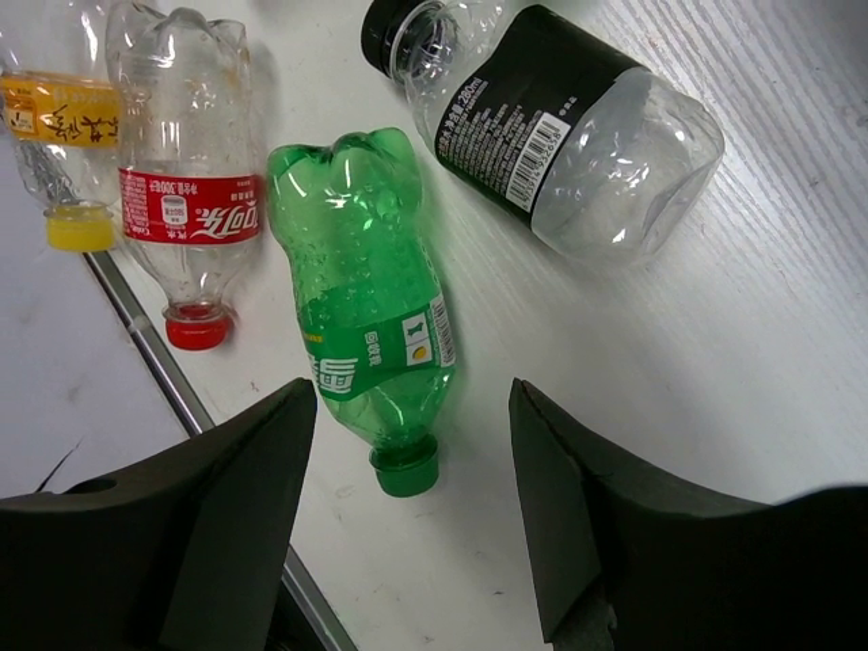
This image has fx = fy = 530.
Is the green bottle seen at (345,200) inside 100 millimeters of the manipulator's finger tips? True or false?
true

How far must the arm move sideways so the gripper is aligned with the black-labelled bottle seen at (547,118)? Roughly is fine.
About 39 millimeters right.

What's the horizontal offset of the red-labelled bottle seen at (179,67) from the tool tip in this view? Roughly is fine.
From here, 102 millimeters left.

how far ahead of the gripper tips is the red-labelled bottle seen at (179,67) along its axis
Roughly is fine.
Roughly 145 millimeters.

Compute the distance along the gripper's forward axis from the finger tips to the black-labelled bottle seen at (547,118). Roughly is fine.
Looks like 67 millimeters.

